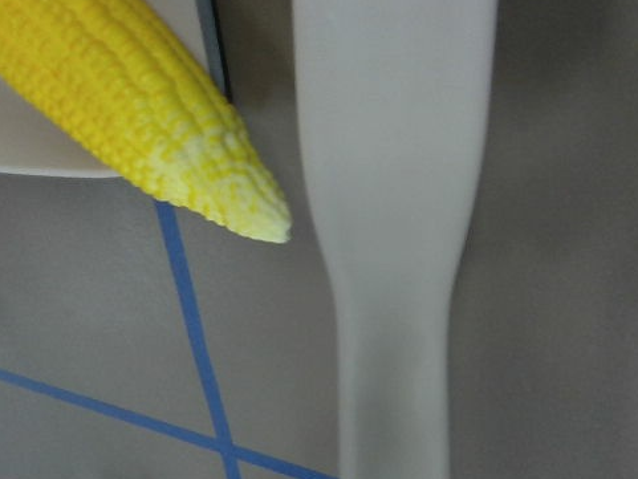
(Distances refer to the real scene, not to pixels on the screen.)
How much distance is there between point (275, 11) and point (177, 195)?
67 mm

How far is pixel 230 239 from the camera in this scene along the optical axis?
0.253 metres

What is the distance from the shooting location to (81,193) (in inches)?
11.11

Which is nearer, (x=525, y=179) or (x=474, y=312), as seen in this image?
(x=525, y=179)

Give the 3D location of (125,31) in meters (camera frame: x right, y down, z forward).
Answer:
(-0.054, -0.058, 0.171)

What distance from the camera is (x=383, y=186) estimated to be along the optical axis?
0.366 ft

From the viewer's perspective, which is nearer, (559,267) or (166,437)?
(559,267)

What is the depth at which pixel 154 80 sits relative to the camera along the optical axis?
17.0cm

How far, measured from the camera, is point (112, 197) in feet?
0.897

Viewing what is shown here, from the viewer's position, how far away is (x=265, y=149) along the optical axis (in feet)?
0.728

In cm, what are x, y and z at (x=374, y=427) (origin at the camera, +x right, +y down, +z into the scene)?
(1.1, 3.8, 12.3)

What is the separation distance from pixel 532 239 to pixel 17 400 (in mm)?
365

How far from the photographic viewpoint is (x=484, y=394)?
23.0 centimetres

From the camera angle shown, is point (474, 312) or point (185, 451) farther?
point (185, 451)

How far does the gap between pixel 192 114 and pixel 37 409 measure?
1.033ft

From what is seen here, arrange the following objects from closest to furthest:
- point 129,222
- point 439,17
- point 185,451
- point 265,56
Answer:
point 439,17
point 265,56
point 129,222
point 185,451

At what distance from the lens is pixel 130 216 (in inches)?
10.81

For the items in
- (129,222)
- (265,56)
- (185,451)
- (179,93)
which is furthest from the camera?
(185,451)

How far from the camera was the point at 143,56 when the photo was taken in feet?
0.560

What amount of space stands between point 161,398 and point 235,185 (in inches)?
7.65

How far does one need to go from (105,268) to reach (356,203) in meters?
0.218

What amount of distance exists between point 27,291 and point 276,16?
0.763 ft

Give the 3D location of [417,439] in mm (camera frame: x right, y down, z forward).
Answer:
(20, 40, 122)
